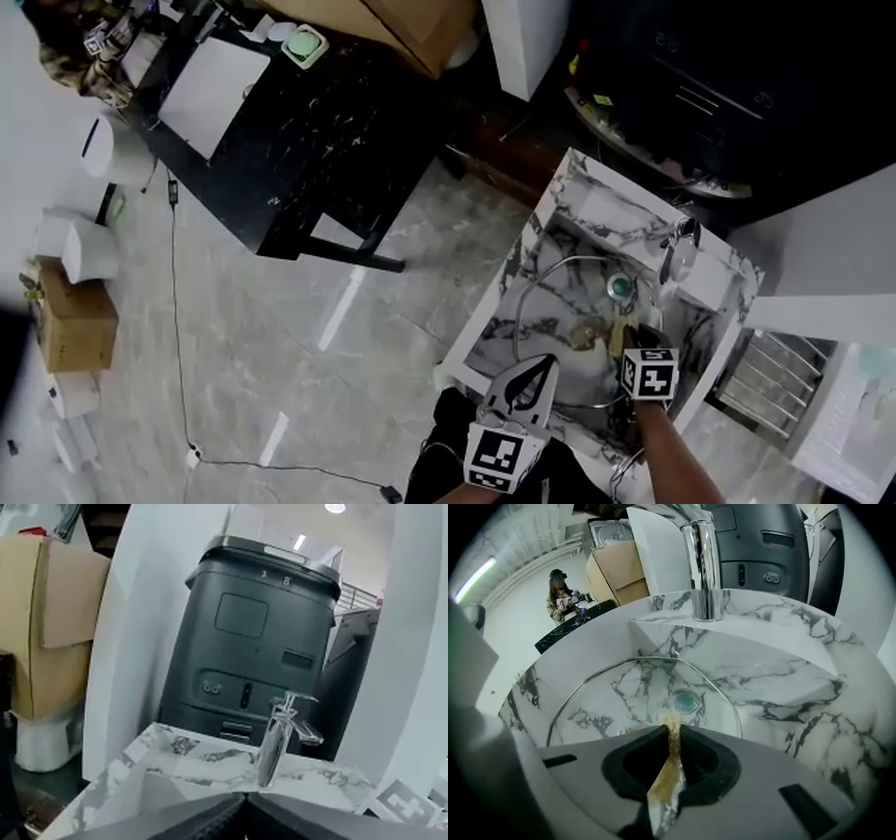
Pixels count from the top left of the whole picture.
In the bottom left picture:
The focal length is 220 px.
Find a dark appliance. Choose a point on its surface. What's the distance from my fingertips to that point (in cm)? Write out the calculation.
Where the fingertips would meet: at (258, 786), depth ≈ 11.0 cm
Dark appliance: at (251, 653), depth ≈ 70.5 cm
Ahead = object depth - fingertip depth = 70.5 - 11.0 = 59.5 cm
Right of the fingertips ≈ 1.8 cm
Down from the fingertips ≈ -15.4 cm
Straight-line distance = √(ahead² + right² + down²) = √(59.5² + 1.8² + (-15.4)²) = 61.5 cm
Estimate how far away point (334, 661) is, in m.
1.054
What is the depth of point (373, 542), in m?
3.956
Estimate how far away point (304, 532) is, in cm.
409.7
